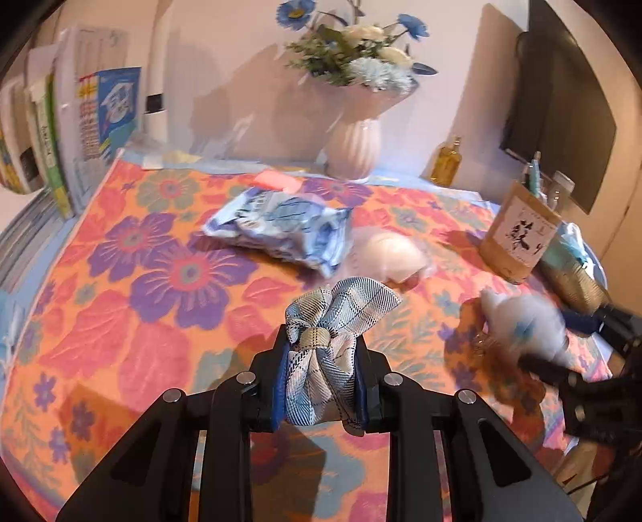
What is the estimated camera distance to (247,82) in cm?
33.7

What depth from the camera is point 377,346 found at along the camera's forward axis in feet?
0.565

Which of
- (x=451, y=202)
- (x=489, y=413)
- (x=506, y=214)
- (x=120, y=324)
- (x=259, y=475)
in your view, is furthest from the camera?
(x=451, y=202)

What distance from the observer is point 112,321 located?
13.7 centimetres

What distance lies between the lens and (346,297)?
4.46 inches

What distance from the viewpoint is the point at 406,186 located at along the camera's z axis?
0.432 metres

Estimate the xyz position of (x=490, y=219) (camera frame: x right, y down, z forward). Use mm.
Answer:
(362, -102, 421)

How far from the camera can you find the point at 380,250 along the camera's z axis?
0.206 metres

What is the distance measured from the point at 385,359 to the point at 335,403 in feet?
0.086

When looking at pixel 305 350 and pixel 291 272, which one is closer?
pixel 305 350

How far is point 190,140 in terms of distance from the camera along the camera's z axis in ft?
1.265

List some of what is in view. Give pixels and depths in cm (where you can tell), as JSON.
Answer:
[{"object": "floral cloth", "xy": [120, 321], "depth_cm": 13.9}, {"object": "brown box holder", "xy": [520, 237], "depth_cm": 23.6}, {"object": "blue printed soft packet", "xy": [281, 229], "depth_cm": 20.0}, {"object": "plush", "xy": [526, 329]}, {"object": "small amber bottle", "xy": [446, 163], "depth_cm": 49.1}, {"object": "blue-and-white plaid fabric bow", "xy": [335, 317], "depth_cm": 10.9}]

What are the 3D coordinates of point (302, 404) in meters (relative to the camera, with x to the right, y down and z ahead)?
(-0.006, 0.053, 0.085)

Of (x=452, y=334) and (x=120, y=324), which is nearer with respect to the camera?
(x=120, y=324)

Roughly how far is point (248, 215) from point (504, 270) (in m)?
0.324

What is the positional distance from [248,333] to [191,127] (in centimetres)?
42.2

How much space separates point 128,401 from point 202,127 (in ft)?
1.494

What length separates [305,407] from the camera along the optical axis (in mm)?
84
